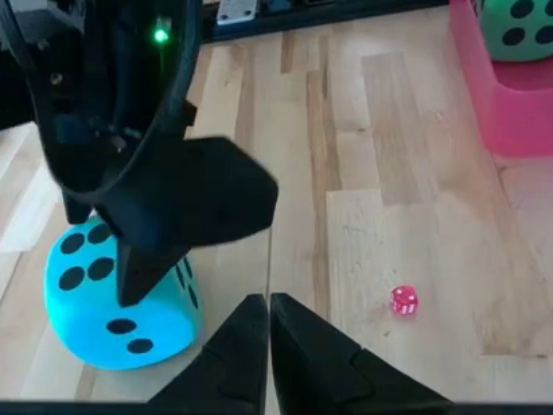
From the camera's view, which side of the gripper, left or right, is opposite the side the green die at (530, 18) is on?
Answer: Left
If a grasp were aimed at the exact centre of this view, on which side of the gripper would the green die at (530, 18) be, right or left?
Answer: Right
